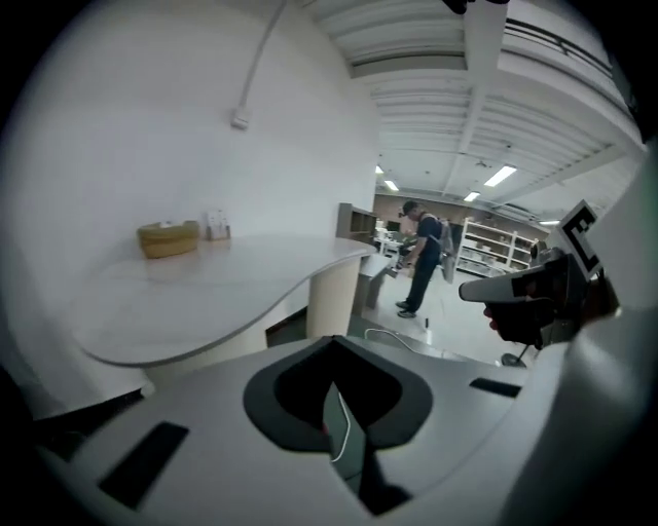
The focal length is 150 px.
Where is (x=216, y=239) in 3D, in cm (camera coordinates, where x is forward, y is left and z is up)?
(60.7, 51.1, 10.8)

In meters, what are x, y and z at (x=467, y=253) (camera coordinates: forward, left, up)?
(4.001, -4.400, 0.333)

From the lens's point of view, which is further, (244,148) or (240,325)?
(244,148)

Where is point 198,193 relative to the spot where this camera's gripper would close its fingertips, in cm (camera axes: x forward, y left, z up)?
(39.5, 55.7, 34.9)

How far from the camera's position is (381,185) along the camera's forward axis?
4.557 meters

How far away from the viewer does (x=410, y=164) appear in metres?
2.988

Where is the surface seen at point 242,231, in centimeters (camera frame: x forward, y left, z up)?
(72.4, 44.7, 16.4)

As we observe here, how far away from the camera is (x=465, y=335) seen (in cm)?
144.5

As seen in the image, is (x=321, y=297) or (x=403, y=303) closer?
(x=321, y=297)

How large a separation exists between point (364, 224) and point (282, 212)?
1.071 meters

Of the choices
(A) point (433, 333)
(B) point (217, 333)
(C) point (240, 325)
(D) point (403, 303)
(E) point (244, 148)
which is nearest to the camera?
(B) point (217, 333)

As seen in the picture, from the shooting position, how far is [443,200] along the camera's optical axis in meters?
4.075

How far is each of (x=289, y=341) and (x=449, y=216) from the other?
560.4 cm

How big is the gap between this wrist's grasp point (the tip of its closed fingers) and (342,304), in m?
0.808

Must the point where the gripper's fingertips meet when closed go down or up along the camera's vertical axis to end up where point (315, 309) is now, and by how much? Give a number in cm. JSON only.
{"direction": "down", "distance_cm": 22.6}

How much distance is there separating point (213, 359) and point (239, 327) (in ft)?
0.519

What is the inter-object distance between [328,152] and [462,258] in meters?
5.308

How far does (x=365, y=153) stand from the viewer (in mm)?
1570

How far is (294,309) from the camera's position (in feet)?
4.119

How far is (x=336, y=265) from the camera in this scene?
79.5 centimetres

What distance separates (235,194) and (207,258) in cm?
40.9

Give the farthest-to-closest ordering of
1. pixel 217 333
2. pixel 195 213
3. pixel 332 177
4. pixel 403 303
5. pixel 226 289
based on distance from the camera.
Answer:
1. pixel 403 303
2. pixel 332 177
3. pixel 195 213
4. pixel 226 289
5. pixel 217 333

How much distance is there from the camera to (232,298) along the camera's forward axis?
0.769ft

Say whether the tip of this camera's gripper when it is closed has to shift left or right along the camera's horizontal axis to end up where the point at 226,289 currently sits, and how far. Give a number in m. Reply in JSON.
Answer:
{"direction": "left", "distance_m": 0.202}

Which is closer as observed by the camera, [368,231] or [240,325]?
[240,325]

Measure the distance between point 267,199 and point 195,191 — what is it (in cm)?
37.4

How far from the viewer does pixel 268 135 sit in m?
0.659
